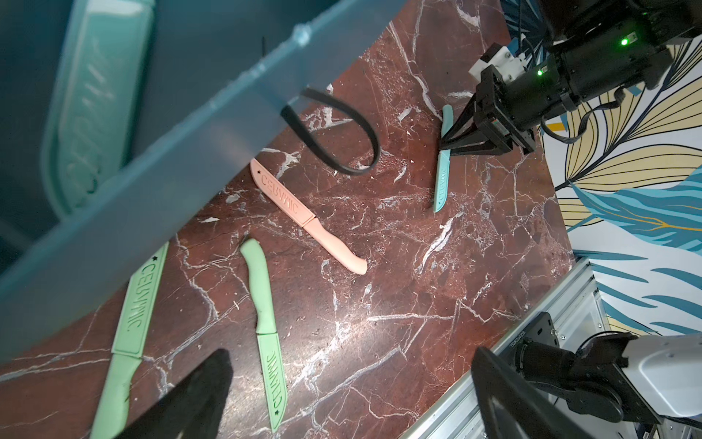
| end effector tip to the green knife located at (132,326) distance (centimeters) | 20.2 |
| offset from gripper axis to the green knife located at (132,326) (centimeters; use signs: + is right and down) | -17.3, 7.2 |
